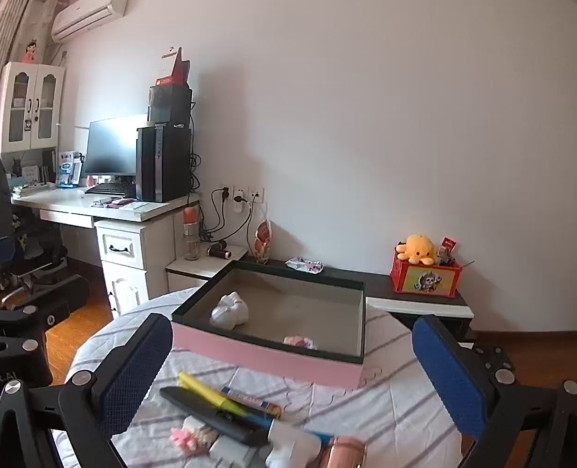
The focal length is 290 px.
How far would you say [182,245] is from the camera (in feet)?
4.55

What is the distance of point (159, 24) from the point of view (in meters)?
1.37

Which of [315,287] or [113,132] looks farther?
[113,132]

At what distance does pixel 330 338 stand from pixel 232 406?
0.716ft

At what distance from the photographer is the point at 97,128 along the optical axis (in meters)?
1.45

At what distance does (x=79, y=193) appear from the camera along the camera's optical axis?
149.1 cm

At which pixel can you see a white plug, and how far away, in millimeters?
(233, 452), 221 millimeters

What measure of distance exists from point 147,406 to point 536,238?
6.388ft

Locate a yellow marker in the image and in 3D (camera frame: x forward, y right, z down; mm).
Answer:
(205, 390), at (300, -101, 190)

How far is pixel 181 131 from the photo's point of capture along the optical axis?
1329mm

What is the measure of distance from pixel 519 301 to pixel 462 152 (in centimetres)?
104.3

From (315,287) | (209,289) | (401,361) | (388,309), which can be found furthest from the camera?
(388,309)

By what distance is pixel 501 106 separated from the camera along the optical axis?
114.0cm

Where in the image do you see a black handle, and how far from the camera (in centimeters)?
(212,415), 24.3 centimeters

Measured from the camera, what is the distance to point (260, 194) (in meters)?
1.53

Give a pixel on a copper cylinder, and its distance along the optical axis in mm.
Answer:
(340, 466), 195 mm

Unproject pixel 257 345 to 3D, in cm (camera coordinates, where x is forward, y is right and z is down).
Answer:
(36.1, -4.2, 14.9)

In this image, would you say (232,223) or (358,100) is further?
(232,223)

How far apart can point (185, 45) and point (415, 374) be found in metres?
1.88

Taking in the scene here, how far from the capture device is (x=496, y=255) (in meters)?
1.34

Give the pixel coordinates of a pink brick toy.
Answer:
(299, 342)

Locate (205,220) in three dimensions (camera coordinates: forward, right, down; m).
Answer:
(1.610, -0.475, -0.075)
